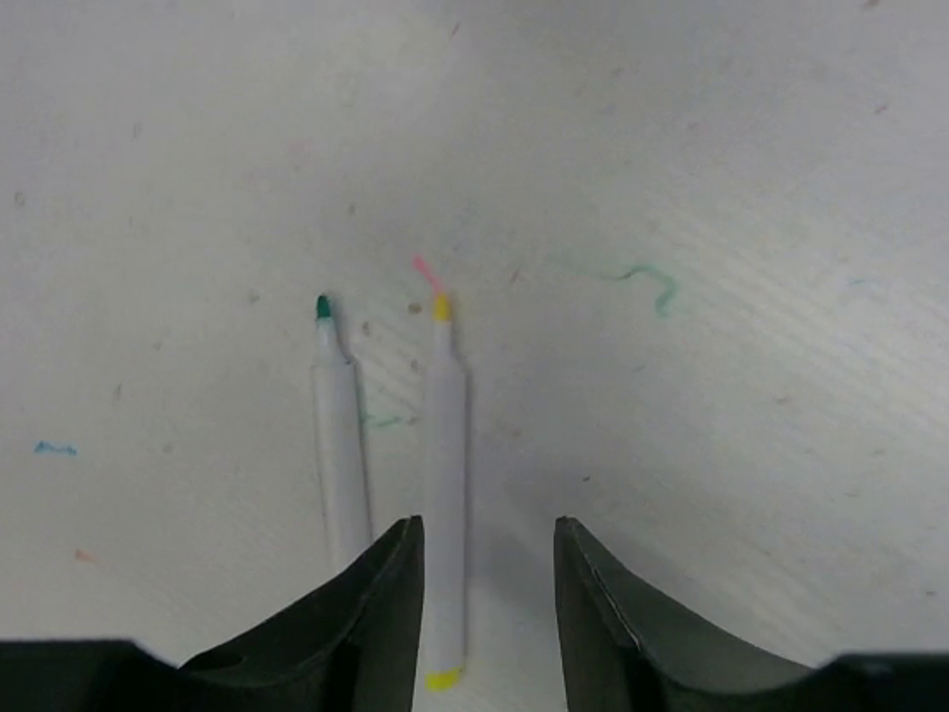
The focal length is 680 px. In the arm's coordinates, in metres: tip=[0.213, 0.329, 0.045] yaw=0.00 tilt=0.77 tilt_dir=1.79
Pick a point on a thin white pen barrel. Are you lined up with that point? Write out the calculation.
Thin white pen barrel: pixel (447, 382)
Spot straight below the gripper: (520, 468)
Offset right in the image ~ -0.020 m
Offset up in the image ~ 0.023 m
Image right, in the arm's axes = (cos(yaw), sin(yaw)) = (cos(0.00), sin(0.00)) = (1.000, 0.000)
Image up, in the arm's axes = (-sin(yaw), cos(yaw)) = (0.000, 1.000)
Move = offset right * image right + offset up * image up = -0.020 * (1.000, 0.000) + 0.023 * (0.000, 1.000) = (-0.020, 0.023) m
Target = tip + move = (0.213, 0.329) + (-0.020, 0.023) = (0.193, 0.352) m
Length of the move = sqrt((-0.020)**2 + 0.023**2) = 0.030 m
Lined up (within 0.02 m)? 0.030 >= 0.02, so no
